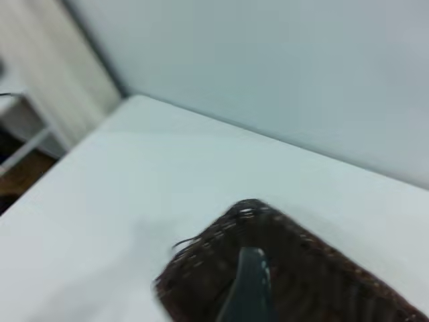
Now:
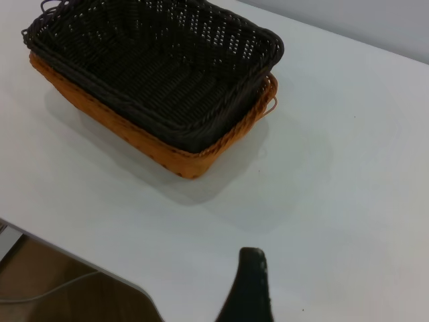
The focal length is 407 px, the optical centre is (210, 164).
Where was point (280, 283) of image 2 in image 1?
out of view
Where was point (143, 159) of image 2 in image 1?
out of view
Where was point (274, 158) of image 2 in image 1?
out of view
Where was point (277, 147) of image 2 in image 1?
out of view
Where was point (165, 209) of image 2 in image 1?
out of view
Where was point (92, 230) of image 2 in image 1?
out of view
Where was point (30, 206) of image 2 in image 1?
out of view
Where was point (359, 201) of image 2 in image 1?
out of view
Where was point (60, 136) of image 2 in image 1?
out of view
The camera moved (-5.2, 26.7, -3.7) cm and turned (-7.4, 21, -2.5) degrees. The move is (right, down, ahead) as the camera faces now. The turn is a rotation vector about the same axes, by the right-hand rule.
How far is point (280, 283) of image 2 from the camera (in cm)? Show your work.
Same point in image 1: out of view, so can't triangulate
Estimated depth ≈ 47.6 cm
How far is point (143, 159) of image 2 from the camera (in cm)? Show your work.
Same point in image 1: out of view, so can't triangulate
Estimated depth ≈ 56.2 cm
